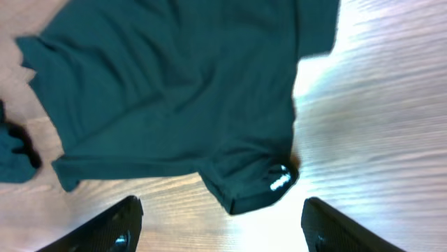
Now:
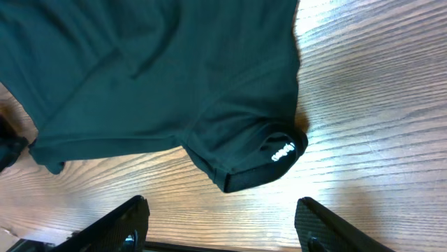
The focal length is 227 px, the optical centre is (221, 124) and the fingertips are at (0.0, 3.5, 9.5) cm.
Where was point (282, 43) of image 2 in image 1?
[284, 101]
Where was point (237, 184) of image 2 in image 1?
[240, 208]
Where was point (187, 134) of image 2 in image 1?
[205, 163]
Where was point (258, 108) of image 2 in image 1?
[263, 147]
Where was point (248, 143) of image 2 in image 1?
[253, 173]
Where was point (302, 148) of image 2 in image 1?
[295, 179]
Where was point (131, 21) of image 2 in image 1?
[175, 75]
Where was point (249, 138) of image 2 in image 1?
[255, 169]
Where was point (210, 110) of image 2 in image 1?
[226, 145]
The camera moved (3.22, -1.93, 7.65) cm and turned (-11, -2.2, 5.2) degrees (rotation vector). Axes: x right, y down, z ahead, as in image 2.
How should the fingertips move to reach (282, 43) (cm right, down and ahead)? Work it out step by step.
Same point in image 1: (284, 101)
Lens distortion: small, but the shift is too small to rely on once the turn is undone
Estimated depth ≈ 20.9 cm
Right of the camera ≈ 5.7 cm
Down from the camera ≈ -7.6 cm
Offset = (right, down, depth) - fingertips = (5.7, -7.6, 20.9) - (0.0, 3.5, 9.5) = (5.7, -11.1, 11.4) cm
Would the fingertips close on that exact spot? no
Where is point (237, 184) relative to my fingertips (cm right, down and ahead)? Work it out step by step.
Same point in image 1: (240, 208)
Lens distortion: small
Corrected for the turn = (240, 208) rotated by (11, 2.2, -5.2) degrees = (253, 159)
Parallax in y = 159 - 184 = -25 px
Pixels from centre = 159 - 124 = 35 px
Depth = (focal length · move down - pixels from centre · move ahead) / parallax = (227 · (-1.93) - 35 · 7.65) / (-25) = (-438.11 - 267.75) / (-25) = -705.86 / (-25) = 28.2 cm
Right of the camera = (x - centre x) · depth / focal length = (237 - 221) · 28.2 / 227 = 2.0 cm
Down from the camera = (y - centre y) · depth / focal length = (184 - 124) · 28.2 / 227 = 7.5 cm
Offset = (right, down, depth) - fingertips = (2.0, 7.5, 28.2) - (0.0, 3.5, 9.5) = (2.0, 4.0, 18.7) cm
Would the fingertips close on that exact spot? no
